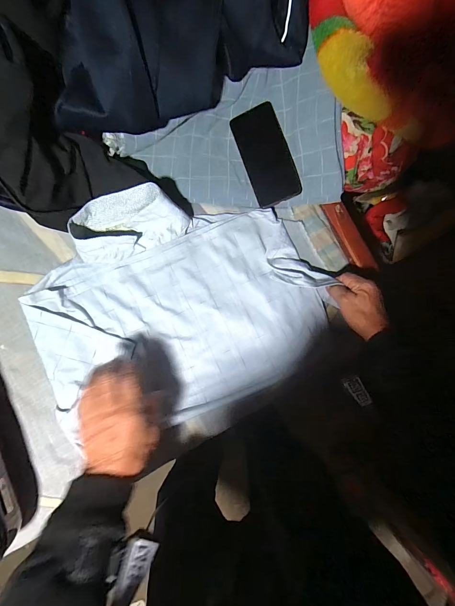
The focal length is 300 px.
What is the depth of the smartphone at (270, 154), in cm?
53.1
